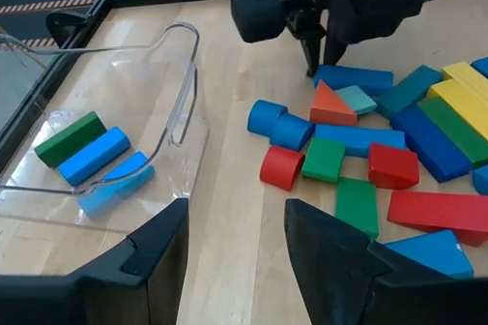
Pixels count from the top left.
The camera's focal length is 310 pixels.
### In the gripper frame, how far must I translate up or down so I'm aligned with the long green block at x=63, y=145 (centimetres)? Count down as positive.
4.0

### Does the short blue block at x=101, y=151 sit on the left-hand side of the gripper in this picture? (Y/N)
Y

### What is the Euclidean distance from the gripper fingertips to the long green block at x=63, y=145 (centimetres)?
28.0

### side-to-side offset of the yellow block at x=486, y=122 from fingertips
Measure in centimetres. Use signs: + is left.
-22.3

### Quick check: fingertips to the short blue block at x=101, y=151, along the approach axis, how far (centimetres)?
20.7

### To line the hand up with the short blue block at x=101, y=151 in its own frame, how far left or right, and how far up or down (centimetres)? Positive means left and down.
12.0, 4.1

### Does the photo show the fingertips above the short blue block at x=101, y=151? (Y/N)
N

